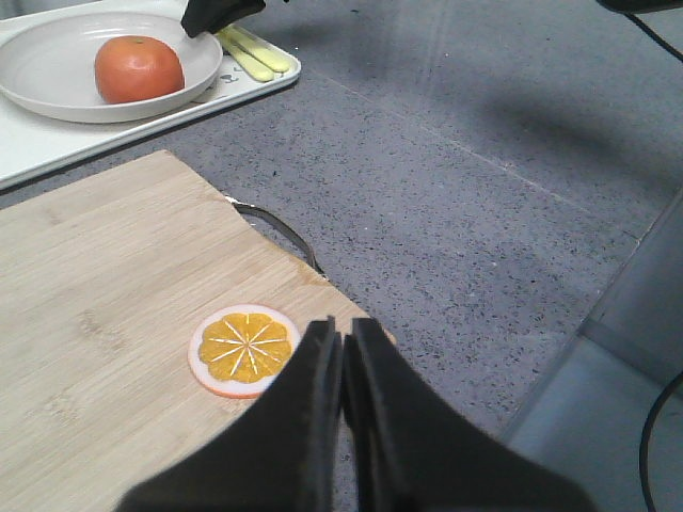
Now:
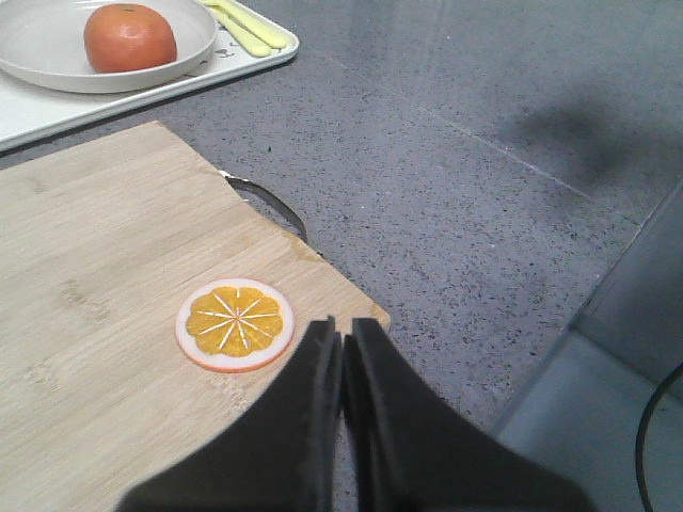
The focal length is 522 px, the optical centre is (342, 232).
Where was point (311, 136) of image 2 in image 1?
[314, 158]
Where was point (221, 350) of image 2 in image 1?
[232, 376]
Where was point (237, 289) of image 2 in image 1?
[246, 315]
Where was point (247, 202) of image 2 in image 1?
[253, 227]
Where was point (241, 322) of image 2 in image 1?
[251, 348]
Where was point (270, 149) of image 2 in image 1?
[275, 174]
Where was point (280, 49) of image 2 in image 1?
[282, 73]
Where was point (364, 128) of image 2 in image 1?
[366, 149]
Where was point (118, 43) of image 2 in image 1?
[128, 74]
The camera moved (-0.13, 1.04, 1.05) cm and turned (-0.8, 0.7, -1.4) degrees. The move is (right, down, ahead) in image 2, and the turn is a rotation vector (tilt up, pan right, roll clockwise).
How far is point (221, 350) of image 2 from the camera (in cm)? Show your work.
In image 1: (232, 376)
Lens distortion: small
Without the rotation = (232, 376) rotated by (0.8, -0.7, 1.4) degrees = (222, 366)
Shift in y = 366 - 350 = 16 px
Pixels from centre = 366 - 232 = 134 px
Depth = (focal length * move down - pixels from centre * move ahead) / shift = (522 * 1.04 - 134 * 1.05) / 16 = (542.88 - 140.7) / 16 = 402.18 / 16 = 25.1 cm
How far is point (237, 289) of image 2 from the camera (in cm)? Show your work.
In image 1: (246, 315)
Lens distortion: small
Without the rotation = (246, 315) rotated by (0.8, -0.7, 1.4) degrees = (238, 305)
Shift in y = 305 - 289 = 16 px
Pixels from centre = 305 - 232 = 73 px
Depth = (focal length * move down - pixels from centre * move ahead) / shift = (522 * 1.04 - 73 * 1.05) / 16 = (542.88 - 76.65) / 16 = 466.23 / 16 = 29.1 cm
